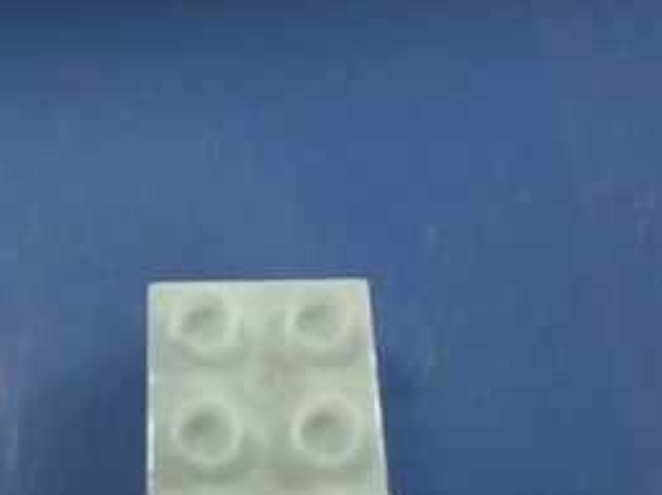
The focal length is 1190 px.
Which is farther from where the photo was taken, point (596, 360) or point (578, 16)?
point (578, 16)

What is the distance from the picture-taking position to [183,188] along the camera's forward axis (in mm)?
202

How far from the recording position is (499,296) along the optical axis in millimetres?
198

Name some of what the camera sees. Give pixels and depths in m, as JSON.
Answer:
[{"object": "blocks", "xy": [268, 429], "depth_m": 0.163}]

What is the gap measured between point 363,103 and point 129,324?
59 millimetres

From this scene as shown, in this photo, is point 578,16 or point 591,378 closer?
point 591,378

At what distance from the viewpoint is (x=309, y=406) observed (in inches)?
6.41

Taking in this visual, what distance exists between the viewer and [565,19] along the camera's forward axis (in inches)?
8.90

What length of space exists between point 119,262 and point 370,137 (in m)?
0.050

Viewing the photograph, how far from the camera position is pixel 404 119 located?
0.213 metres

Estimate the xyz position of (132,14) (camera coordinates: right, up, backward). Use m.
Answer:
(-0.037, 0.043, -0.218)

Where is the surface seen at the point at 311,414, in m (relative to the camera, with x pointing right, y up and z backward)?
(-0.003, -0.023, -0.163)

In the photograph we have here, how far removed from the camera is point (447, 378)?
19.1 centimetres

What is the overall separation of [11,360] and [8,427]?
0.011m

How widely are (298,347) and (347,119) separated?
2.25 inches

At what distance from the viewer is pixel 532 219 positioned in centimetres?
20.6

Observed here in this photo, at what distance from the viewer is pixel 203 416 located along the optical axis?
0.162m
